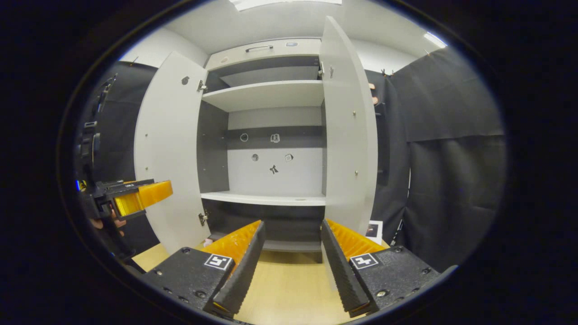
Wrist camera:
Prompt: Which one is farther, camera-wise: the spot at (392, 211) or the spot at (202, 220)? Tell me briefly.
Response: That's the spot at (392, 211).

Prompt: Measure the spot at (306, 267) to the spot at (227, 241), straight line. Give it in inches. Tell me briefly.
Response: That's roughly 22.2 inches.

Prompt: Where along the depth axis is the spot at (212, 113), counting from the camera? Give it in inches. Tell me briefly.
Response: The spot at (212, 113) sits about 22.5 inches away.

